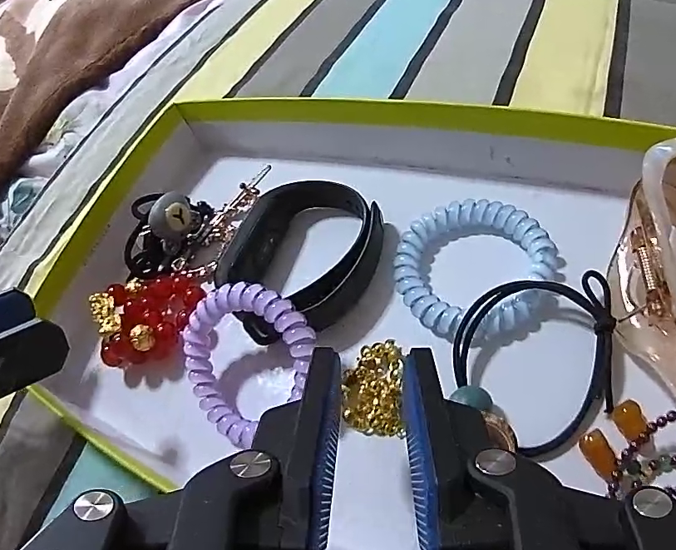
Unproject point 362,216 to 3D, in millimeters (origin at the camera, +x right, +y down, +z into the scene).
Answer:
(9, -22, 194)

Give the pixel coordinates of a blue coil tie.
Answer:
(476, 262)

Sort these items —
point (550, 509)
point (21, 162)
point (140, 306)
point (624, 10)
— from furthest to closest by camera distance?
point (21, 162)
point (624, 10)
point (140, 306)
point (550, 509)

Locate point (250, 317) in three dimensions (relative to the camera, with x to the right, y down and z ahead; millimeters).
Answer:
(-30, 15, 175)

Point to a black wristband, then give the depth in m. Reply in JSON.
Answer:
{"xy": [301, 241], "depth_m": 0.204}

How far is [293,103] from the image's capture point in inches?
8.19

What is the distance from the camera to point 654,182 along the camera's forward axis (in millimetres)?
132

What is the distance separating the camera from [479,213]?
0.579 ft

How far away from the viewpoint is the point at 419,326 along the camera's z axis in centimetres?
16.9

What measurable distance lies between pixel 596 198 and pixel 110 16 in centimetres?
62.7

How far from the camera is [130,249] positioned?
203mm

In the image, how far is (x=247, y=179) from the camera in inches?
9.31

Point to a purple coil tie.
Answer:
(247, 345)

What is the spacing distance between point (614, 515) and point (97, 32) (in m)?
0.679

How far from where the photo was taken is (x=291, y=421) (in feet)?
0.315

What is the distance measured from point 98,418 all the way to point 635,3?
351 mm

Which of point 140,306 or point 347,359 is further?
point 140,306

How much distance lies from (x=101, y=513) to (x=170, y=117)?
0.213 metres

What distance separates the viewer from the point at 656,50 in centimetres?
20.8
